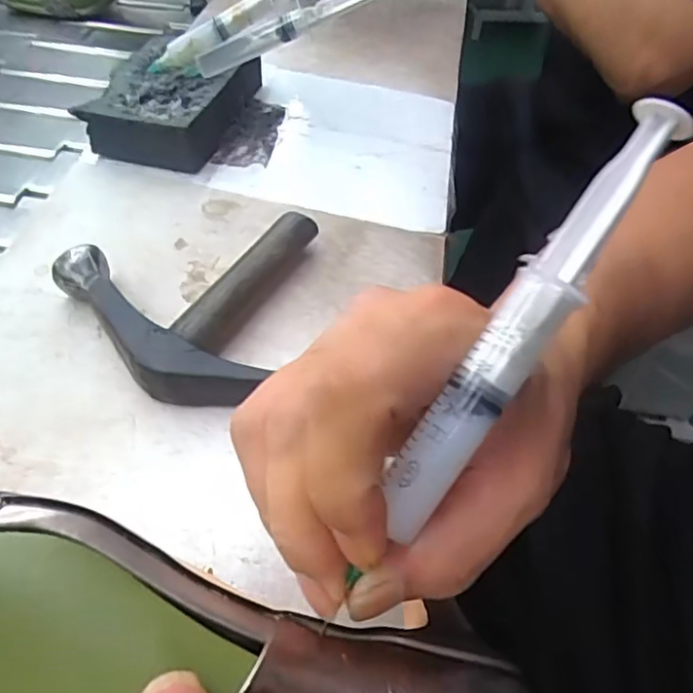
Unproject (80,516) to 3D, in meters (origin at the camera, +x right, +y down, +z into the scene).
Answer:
(-0.072, 0.046, 0.162)

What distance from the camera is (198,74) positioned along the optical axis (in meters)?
0.406

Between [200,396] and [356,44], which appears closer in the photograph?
[200,396]

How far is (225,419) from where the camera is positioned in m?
0.276

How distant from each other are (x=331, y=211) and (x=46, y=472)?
222 millimetres

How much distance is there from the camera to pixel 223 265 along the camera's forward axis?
0.339 meters

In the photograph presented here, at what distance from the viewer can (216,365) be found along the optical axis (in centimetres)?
26.9

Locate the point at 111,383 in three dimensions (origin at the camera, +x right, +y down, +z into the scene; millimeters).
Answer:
(-113, 18, 287)

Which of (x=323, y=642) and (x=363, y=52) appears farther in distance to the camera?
(x=363, y=52)

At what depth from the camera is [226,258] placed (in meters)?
0.343

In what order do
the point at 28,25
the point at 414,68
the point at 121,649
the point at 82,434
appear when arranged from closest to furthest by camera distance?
1. the point at 121,649
2. the point at 82,434
3. the point at 414,68
4. the point at 28,25

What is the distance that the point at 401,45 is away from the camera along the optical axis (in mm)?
531

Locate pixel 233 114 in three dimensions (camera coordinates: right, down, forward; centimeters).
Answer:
(-7.9, -16.2, 41.3)

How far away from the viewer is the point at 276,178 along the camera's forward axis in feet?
1.300

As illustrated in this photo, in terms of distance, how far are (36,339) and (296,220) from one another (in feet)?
0.493

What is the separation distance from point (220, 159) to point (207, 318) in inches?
6.60

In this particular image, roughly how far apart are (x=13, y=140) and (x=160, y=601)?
48.7 centimetres

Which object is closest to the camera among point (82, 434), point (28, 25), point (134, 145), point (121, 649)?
point (121, 649)

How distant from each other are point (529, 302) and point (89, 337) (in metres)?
0.233

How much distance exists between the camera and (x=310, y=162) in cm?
41.3

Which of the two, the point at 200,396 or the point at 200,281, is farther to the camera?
the point at 200,281

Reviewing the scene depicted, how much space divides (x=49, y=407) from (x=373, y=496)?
0.193m

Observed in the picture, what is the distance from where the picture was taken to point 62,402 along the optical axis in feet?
0.915
